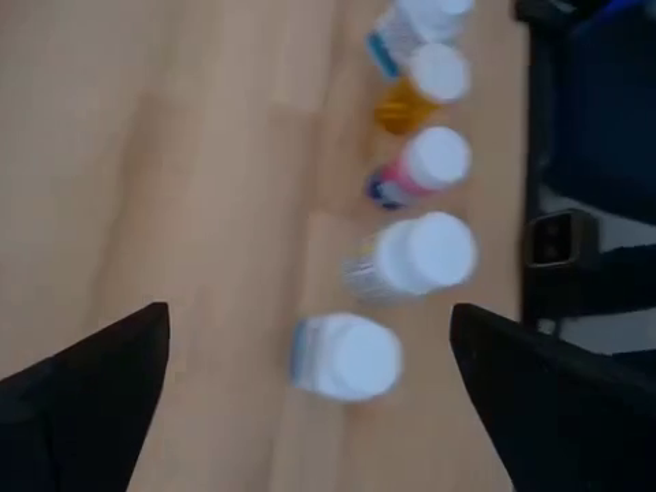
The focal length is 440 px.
Question: What lateral direction should the gripper take to approach the white bottle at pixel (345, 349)?
Answer: Right.

Question: Which horizontal direction in the frame should the gripper slide to line up with the white cap at pixel (439, 63)?
Answer: Right.

Question: Which direction on screen, down or up, brings the white cap at pixel (439, 63) to the white bottle?
Answer: Down.

